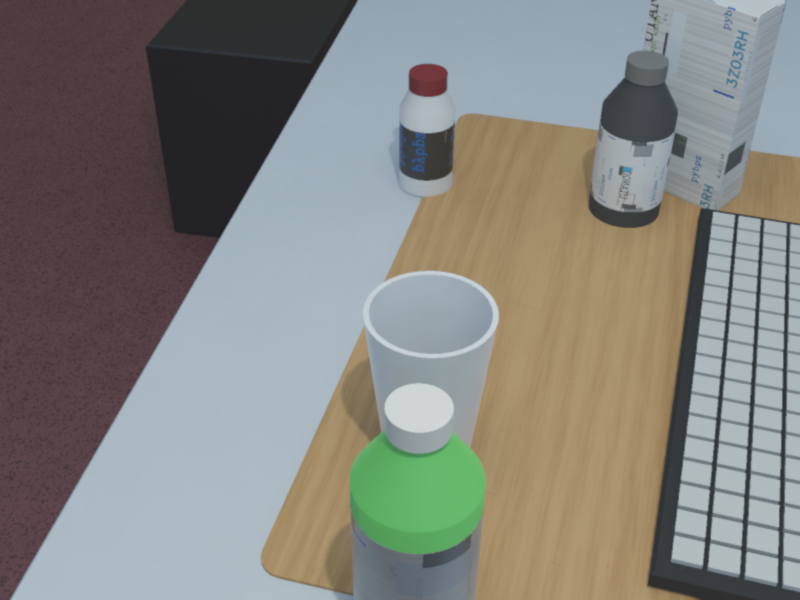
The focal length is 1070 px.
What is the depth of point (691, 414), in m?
0.651
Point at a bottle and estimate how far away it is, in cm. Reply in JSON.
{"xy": [416, 504], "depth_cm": 46.7}
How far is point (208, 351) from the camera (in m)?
0.720
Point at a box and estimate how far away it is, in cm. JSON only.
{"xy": [713, 88], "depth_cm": 79.3}
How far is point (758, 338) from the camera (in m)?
0.704
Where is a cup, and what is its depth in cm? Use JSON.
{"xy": [432, 328], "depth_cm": 62.7}
